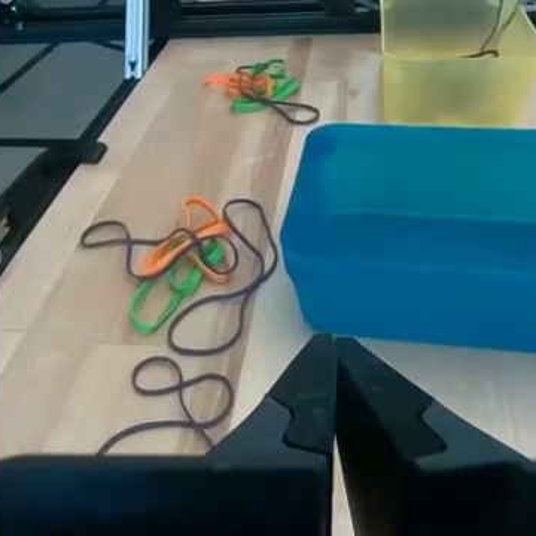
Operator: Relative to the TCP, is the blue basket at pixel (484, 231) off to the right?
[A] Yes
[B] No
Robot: A
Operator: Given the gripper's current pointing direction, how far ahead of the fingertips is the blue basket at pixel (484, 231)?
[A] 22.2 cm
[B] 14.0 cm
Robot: A
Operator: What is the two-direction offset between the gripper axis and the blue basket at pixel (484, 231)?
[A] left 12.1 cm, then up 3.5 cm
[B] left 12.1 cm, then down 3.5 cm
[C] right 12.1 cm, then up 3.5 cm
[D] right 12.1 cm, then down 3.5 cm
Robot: D
